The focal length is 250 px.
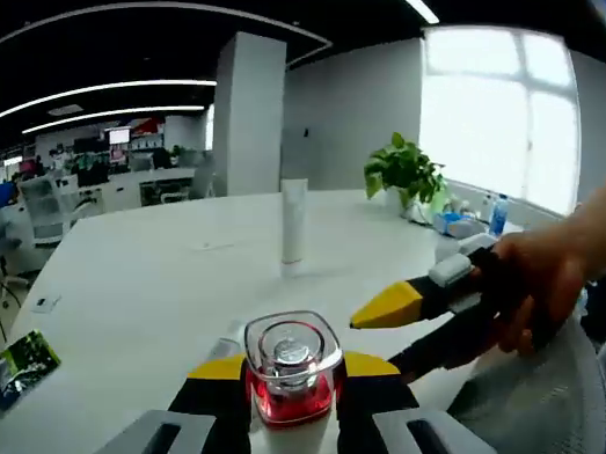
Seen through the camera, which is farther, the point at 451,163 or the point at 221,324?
the point at 451,163

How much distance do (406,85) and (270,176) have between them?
6.662 ft

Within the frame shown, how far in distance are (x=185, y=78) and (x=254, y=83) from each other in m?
2.393

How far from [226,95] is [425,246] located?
9.364 feet

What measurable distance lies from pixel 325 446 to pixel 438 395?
0.488 feet

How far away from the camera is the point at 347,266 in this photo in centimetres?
52.7

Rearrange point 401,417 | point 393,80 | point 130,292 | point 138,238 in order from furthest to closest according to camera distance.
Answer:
point 393,80 → point 138,238 → point 130,292 → point 401,417

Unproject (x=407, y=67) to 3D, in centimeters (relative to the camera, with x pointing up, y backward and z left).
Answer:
(173.8, -207.9, -113.2)

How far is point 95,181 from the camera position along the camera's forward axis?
175.2cm

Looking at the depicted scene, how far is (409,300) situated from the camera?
14.5cm

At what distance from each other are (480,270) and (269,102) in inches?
125.47

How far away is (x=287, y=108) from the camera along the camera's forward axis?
11.779 feet

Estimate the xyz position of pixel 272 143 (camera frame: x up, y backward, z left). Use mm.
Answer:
(1092, -3048, 382)

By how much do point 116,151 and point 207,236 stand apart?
4608 millimetres

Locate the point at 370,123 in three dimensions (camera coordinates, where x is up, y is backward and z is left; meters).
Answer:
(1.192, -2.572, -0.770)

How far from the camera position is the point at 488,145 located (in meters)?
1.641

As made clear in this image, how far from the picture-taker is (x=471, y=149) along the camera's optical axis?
1785 millimetres

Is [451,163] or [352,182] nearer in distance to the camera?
[451,163]

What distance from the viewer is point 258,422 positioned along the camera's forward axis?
0.583ft

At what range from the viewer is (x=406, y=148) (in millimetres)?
1035

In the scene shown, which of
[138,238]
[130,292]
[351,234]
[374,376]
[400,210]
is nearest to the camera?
[374,376]

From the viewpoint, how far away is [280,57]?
106.53 inches
